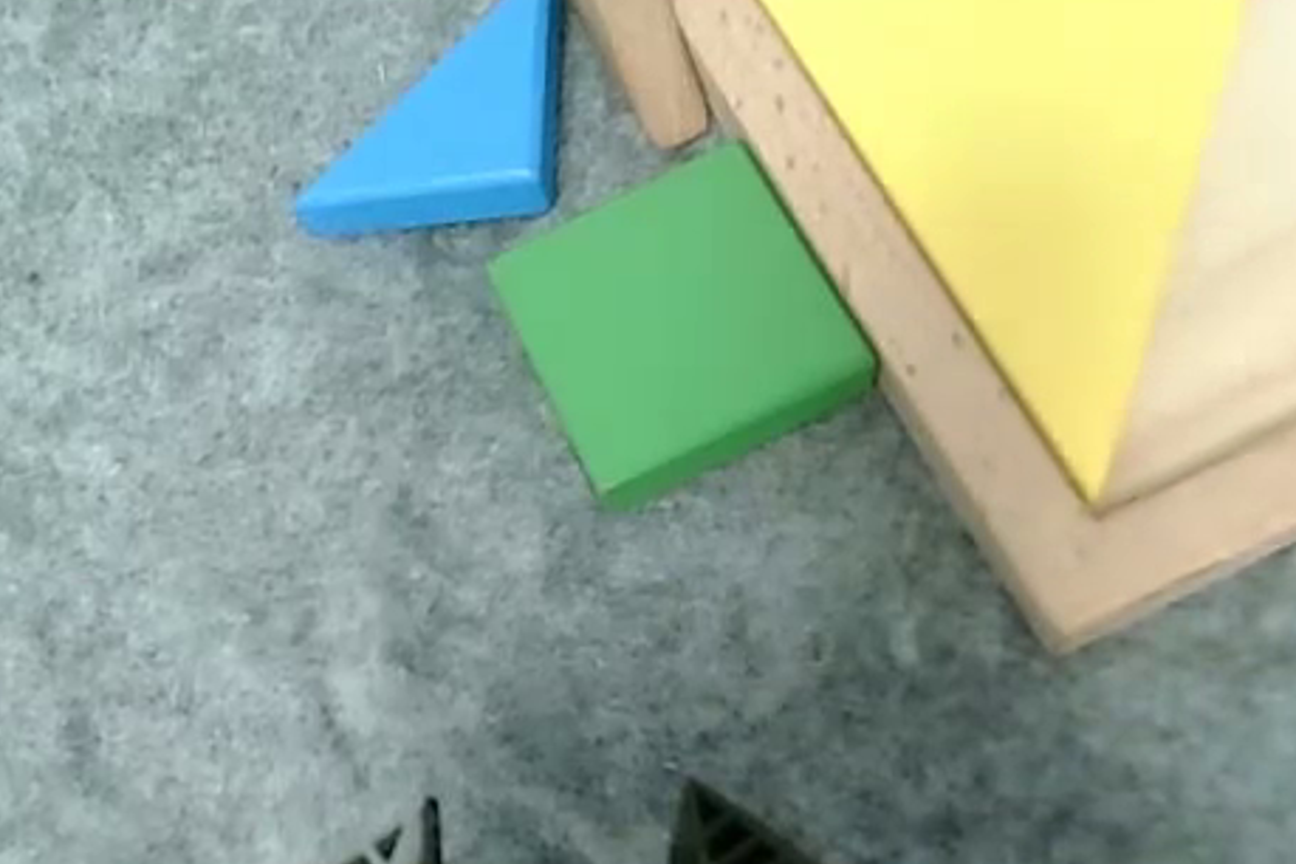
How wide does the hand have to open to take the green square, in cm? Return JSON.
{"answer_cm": 3.4}
